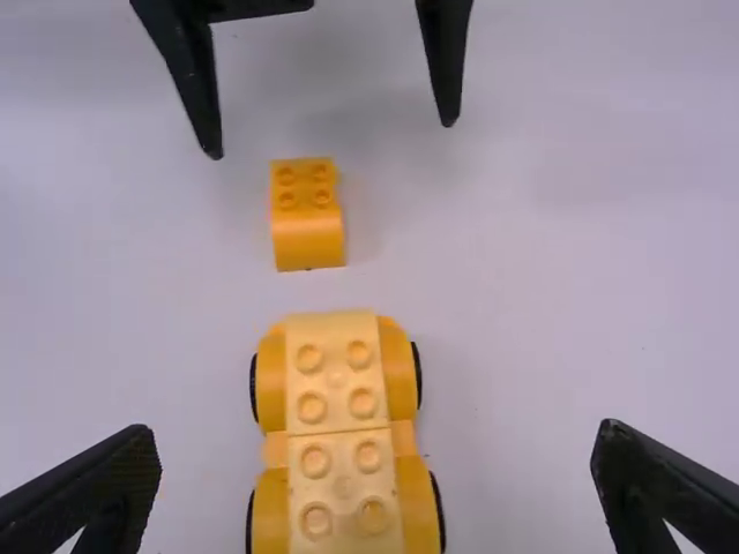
How much left-right adjustment before the fingers are lined up with the car @ (341, 439) in cm? 1.0 cm left
Which way is the block @ (308, 221), left or right of the gripper jaws? left
How much does the wrist need to advance for the fingertips to be even with the car @ (341, 439) in cm? 3.2 cm
How far does the block @ (308, 221) lie from the point of view of this shot in cm? 20.2 cm
